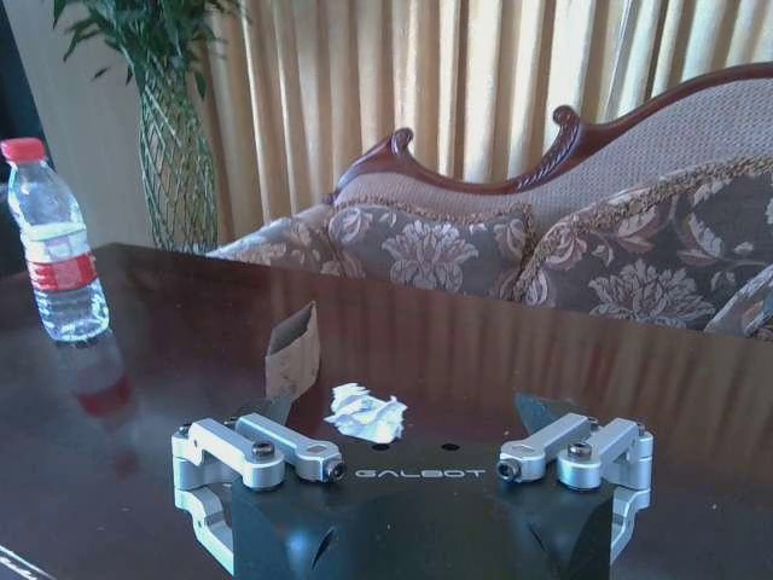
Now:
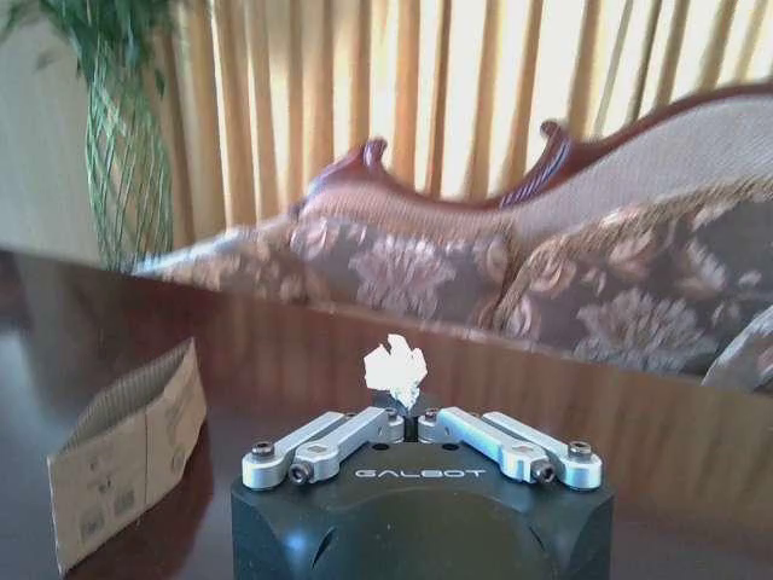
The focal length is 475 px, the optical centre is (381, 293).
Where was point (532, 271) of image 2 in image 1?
[548, 246]
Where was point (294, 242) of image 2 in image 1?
[332, 227]
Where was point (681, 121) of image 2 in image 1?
[687, 102]
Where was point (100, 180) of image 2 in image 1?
[153, 177]
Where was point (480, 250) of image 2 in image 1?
[501, 228]
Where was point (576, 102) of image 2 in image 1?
[589, 86]
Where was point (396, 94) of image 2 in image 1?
[419, 86]
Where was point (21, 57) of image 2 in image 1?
[75, 67]
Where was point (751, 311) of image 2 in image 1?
[746, 275]
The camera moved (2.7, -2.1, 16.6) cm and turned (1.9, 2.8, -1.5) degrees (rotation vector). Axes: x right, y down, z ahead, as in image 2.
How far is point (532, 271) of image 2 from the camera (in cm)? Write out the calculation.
Match in image 1: (548, 246)
Lens distortion: small
With the camera's turn undone = (548, 246) rotated by (-1.9, -2.8, 1.5) degrees = (523, 266)
Shift in x = 523 - 532 = -9 px, too small to triangulate
Estimated depth ≈ 123.9 cm
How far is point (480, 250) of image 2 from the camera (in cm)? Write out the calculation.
Match in image 1: (501, 228)
Lens distortion: small
With the camera's turn undone = (501, 228) rotated by (-1.9, -2.8, 1.5) degrees = (478, 247)
Shift in y = 247 - 250 = -3 px, too small to triangulate
Estimated depth ≈ 134.4 cm
